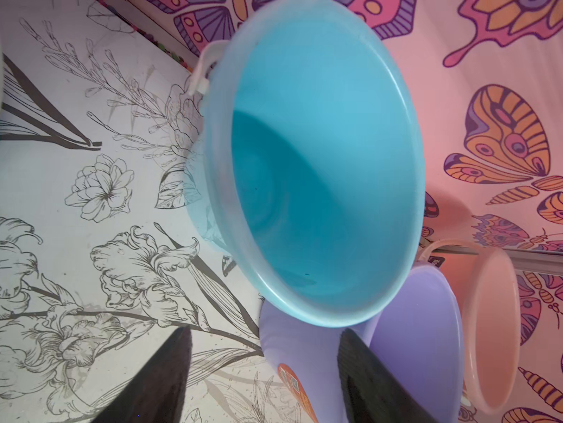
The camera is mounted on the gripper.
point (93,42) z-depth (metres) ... 0.227
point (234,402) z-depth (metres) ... 0.316
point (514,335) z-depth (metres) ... 0.423
